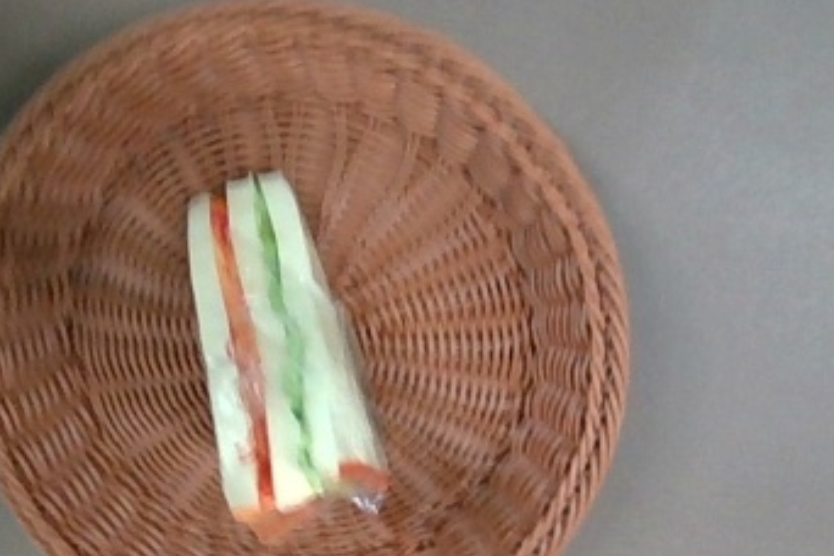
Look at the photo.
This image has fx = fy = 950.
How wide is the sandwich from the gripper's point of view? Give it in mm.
Side to side, the width of the sandwich is about 57 mm.
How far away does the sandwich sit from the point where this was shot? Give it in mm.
Judging by eye, the sandwich is 357 mm from the camera.
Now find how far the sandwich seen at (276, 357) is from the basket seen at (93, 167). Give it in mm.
The real-world distance between the basket and the sandwich is approximately 134 mm.
